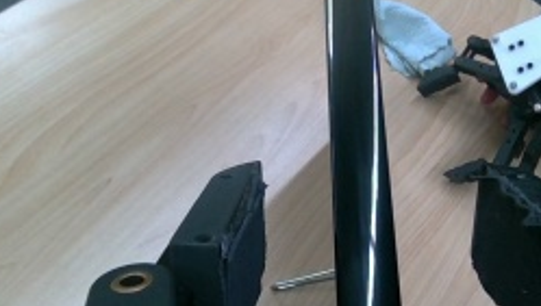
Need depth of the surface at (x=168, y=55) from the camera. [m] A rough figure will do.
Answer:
0.46 m.
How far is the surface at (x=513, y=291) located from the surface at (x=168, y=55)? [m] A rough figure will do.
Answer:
0.42 m.
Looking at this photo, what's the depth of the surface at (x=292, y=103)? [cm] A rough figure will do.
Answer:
45 cm.
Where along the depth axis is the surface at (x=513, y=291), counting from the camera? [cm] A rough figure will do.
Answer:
8 cm.
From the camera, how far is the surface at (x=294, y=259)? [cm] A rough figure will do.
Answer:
38 cm.
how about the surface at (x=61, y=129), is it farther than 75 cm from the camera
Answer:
Nope.
